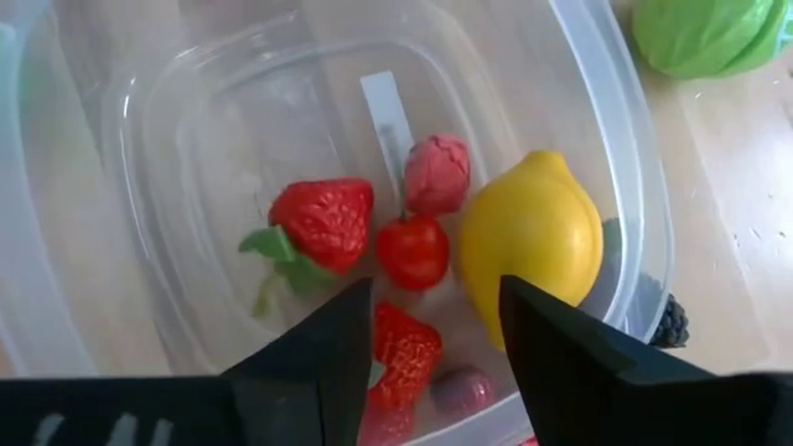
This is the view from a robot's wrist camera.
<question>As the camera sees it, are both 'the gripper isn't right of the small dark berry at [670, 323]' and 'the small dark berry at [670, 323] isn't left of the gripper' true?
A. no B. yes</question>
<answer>B</answer>
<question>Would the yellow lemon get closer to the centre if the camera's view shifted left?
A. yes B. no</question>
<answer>B</answer>
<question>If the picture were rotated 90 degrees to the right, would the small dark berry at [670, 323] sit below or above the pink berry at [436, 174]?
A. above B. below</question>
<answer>B</answer>
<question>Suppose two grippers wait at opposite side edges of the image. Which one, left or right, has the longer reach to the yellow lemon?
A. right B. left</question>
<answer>B</answer>
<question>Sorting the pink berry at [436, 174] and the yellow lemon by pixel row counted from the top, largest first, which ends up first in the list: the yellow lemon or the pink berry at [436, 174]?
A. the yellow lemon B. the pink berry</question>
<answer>A</answer>
